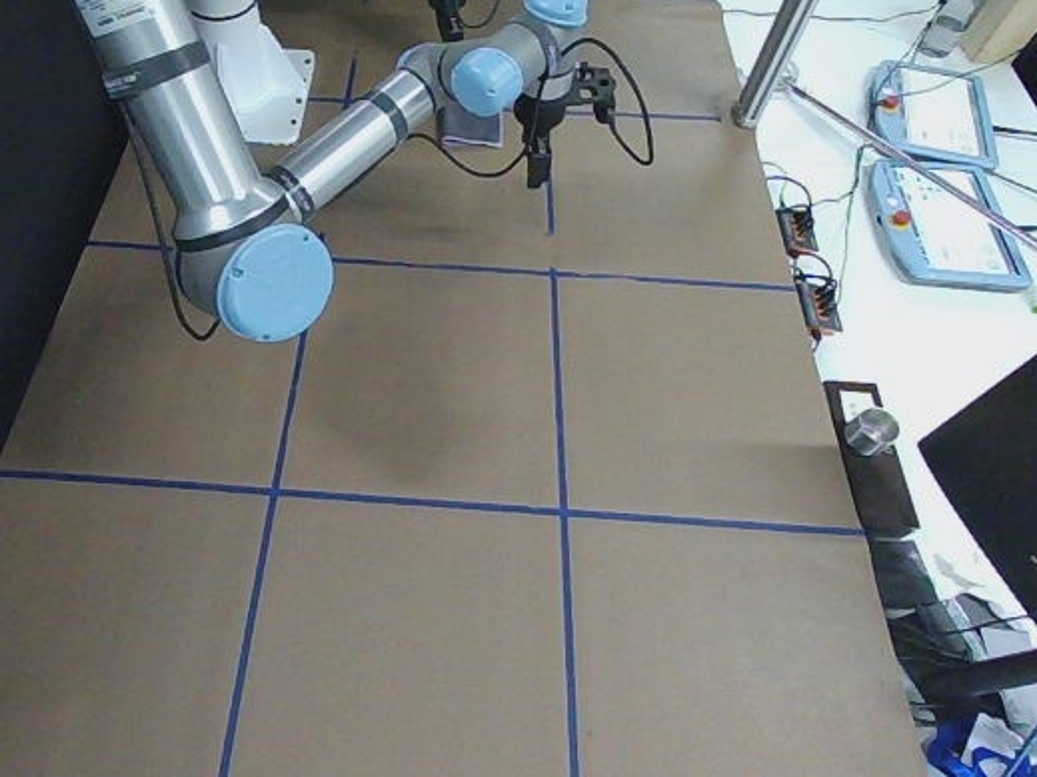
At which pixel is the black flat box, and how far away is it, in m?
(878, 486), 1.065 m
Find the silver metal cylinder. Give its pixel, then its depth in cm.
(872, 432), 108.5 cm
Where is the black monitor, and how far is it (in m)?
(996, 456), 0.881 m
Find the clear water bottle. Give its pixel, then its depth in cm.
(946, 36), 162.2 cm
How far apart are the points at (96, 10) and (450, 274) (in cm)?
73.7
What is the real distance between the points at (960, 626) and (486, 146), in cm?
102.3
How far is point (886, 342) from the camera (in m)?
1.281
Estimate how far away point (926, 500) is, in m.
1.113
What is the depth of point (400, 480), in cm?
103.0
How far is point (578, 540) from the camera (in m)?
0.983
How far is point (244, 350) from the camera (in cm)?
115.2
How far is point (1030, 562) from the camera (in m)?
0.879
